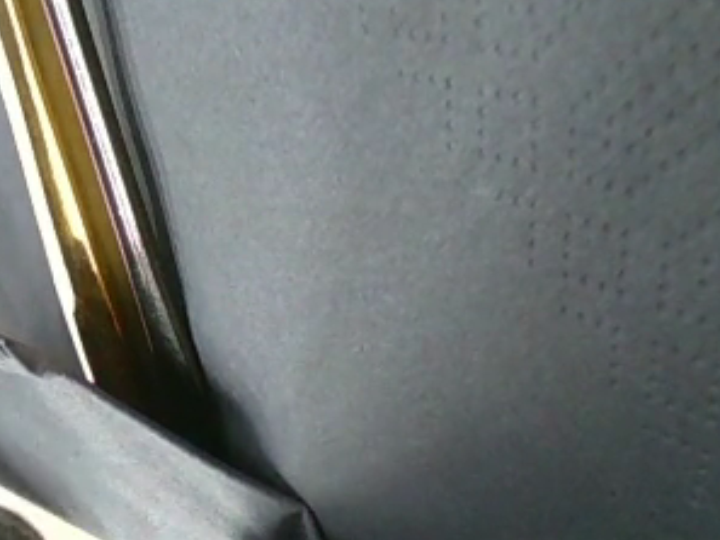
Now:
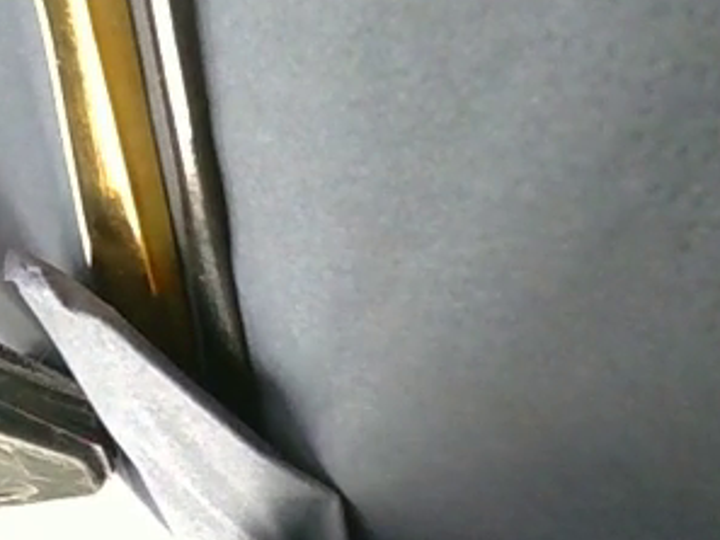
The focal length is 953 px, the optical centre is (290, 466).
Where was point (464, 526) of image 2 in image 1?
[403, 517]
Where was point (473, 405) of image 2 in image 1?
[395, 402]
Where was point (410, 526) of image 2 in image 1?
[361, 523]
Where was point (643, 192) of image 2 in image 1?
[494, 197]
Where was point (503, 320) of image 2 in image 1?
[406, 322]
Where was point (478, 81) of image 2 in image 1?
[357, 114]
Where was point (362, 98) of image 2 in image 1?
[271, 137]
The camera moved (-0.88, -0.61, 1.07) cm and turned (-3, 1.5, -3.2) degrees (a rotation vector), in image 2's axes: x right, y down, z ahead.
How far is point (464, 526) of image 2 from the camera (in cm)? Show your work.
Same point in image 1: (403, 517)
Lens distortion: small
With the camera's turn undone = (403, 517) rotated by (3, -1.5, 3.2) degrees = (376, 473)
Shift in x = 376 − 464 = -88 px
Pixels from centre = 376 − 290 = 86 px
Depth = (focal length × move right − pixels from centre × move ahead) / shift = (953 × (-0.88) − 86 × 1.07) / (-88) = (-838.64 − 92.02) / (-88) = -930.66 / (-88) = 10.6 cm
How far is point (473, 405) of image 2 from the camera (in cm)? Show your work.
Same point in image 1: (395, 402)
Lens distortion: small
With the camera's turn undone = (395, 402) rotated by (3, -1.5, 3.2) degrees = (375, 357)
Shift in x = 375 − 473 = -98 px
Pixels from centre = 375 − 290 = 85 px
Depth = (focal length × move right − pixels from centre × move ahead) / shift = (953 × (-0.88) − 85 × 1.07) / (-98) = (-838.64 − 90.95) / (-98) = -929.59 / (-98) = 9.5 cm
